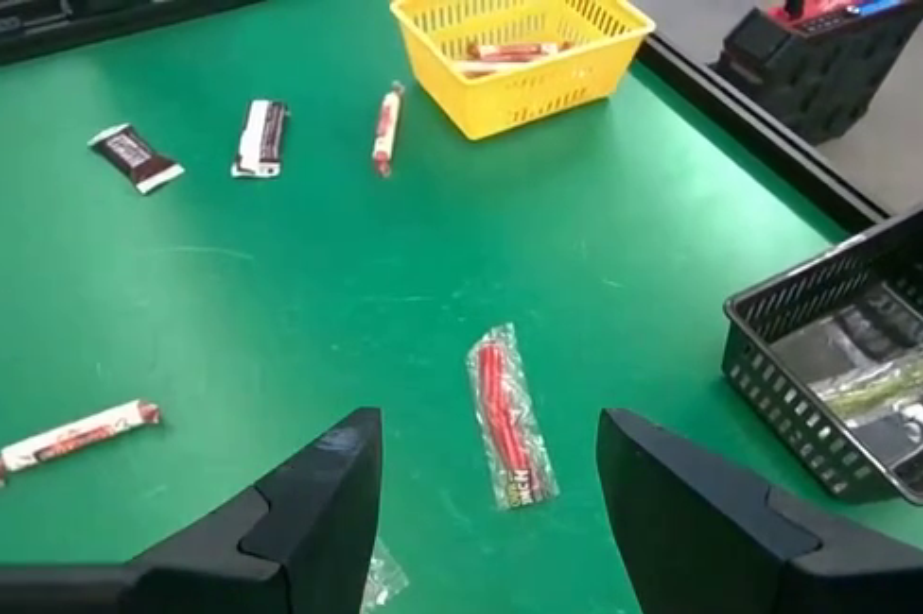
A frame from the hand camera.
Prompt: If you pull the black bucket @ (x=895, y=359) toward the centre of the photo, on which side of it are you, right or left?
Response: left

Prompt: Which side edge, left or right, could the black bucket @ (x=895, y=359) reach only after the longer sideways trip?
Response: left

